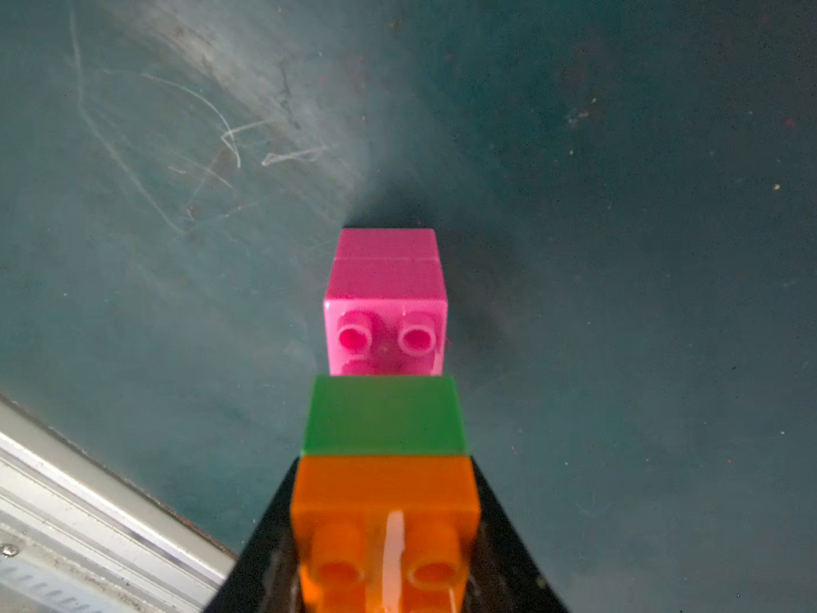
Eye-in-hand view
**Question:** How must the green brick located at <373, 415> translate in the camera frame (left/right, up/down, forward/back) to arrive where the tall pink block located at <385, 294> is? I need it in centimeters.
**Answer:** 0.3 cm right, then 2.1 cm up, then 2.1 cm forward

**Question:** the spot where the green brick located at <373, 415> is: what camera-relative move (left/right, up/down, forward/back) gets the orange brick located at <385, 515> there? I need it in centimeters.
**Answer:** 0.2 cm left, then 1.1 cm up, then 1.3 cm forward

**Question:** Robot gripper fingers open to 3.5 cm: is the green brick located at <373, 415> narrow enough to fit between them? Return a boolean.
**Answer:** true

